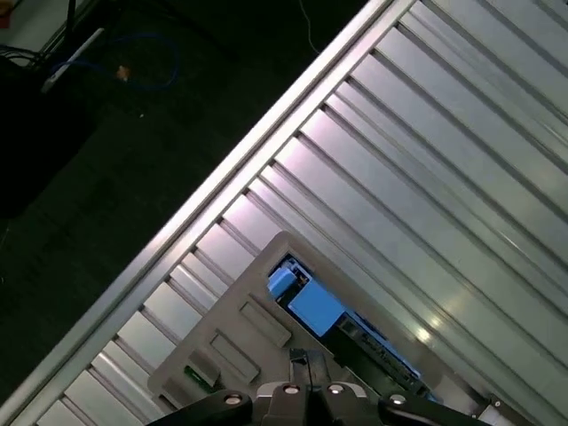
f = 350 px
distant one of the disk at x=315, y=306, the surface at x=407, y=287: The surface at x=407, y=287
measured distance the disk at x=315, y=306 to the surface at x=499, y=206: 10.5 inches
lens-to-surface at x=218, y=254 distance: 14.0 inches
